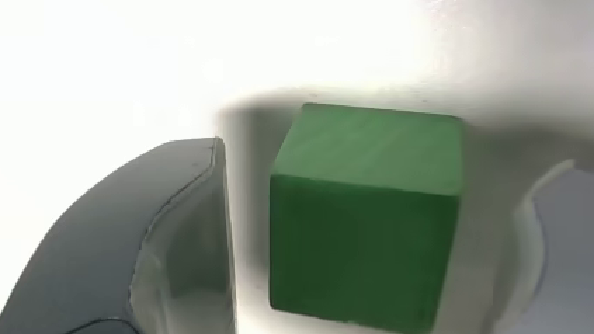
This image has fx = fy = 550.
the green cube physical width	3.9 centimetres
